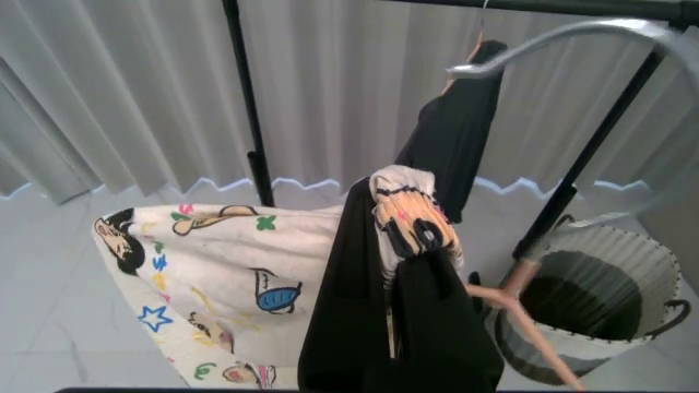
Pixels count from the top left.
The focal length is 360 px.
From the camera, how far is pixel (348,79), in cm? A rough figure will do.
It's 130 centimeters away.
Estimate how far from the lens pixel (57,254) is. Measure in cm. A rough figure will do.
Depth: 146 centimeters.
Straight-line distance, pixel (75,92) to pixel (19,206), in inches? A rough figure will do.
The distance is about 30 inches.
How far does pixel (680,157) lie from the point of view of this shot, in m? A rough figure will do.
Somewhere near 1.59 meters.
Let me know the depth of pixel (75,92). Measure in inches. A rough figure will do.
It's about 50 inches away.
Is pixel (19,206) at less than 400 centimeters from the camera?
yes
